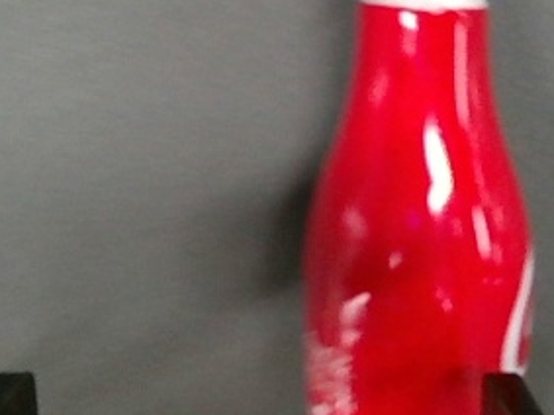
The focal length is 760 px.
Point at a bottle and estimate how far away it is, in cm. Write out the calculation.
Position in the image: (417, 263)
Edge pixels: (306, 248), (531, 248)
Size in pixels = 531 - 306 = 225 px
True size: about 4.8 cm
Depth = focal length * true size / size in pixels = 760 * 4.8 / 225 = 16.2 cm
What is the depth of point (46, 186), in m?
0.19
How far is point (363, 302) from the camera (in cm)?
15.3
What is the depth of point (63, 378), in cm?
20.1
